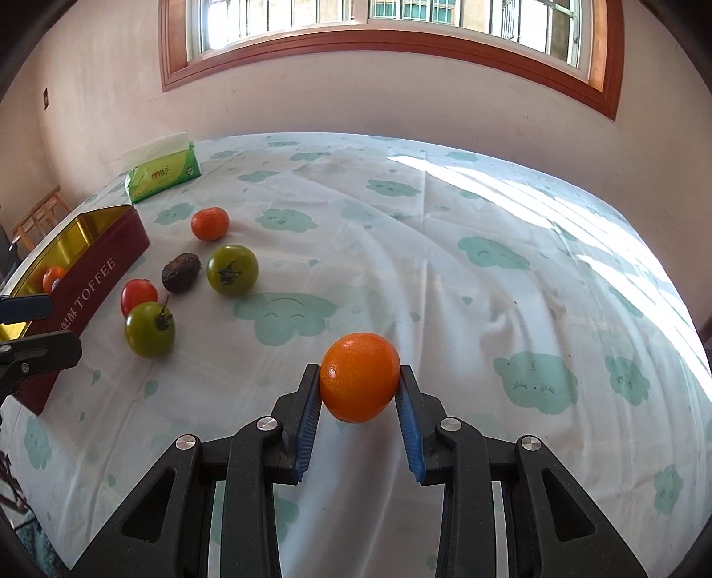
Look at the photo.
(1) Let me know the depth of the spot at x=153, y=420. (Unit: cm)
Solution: Roughly 11.7 centimeters.
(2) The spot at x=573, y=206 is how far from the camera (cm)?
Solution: 34.0 centimeters from the camera.
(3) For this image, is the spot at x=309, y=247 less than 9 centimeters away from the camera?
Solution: no
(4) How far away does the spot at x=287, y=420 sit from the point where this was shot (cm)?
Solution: 8.1 centimeters or so.
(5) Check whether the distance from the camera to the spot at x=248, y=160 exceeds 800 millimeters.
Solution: no
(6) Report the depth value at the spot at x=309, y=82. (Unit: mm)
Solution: Depth: 595 millimeters.
